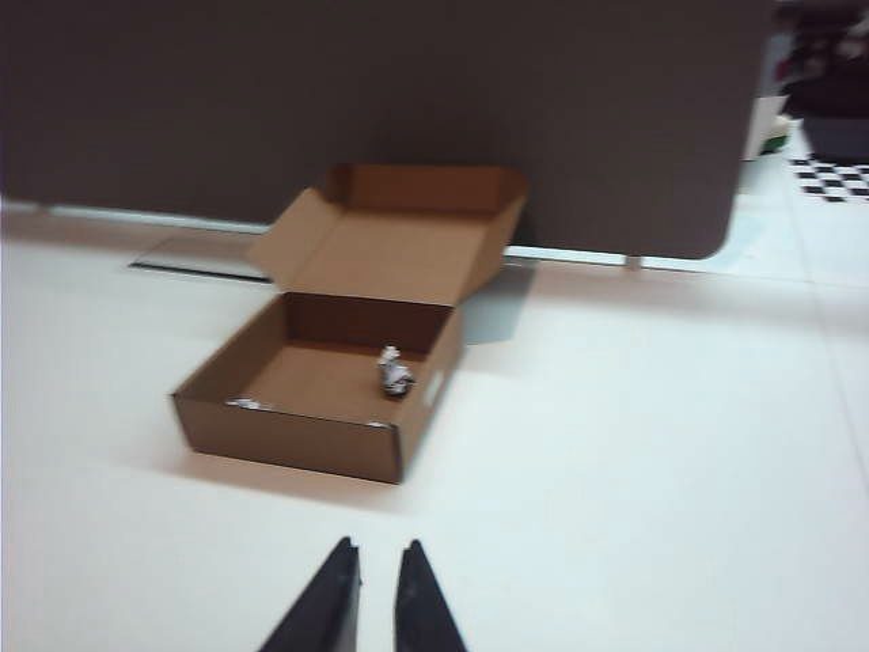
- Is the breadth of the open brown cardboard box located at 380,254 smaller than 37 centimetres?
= Yes.
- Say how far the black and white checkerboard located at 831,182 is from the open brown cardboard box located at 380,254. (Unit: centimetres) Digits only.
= 74.1
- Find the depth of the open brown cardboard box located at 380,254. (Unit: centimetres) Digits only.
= 70.6
